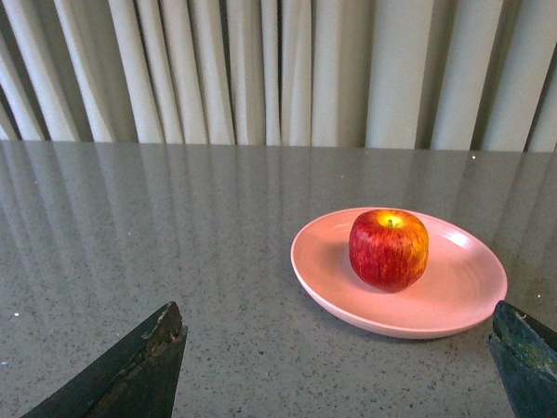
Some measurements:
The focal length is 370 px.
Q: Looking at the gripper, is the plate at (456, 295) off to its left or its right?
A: right
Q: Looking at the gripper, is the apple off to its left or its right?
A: right
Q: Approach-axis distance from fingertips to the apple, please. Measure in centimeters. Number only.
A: 17.9
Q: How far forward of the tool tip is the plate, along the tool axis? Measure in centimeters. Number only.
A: 18.2
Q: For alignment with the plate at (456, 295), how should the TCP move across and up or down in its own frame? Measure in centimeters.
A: 13.5 to the right; 15.0 down
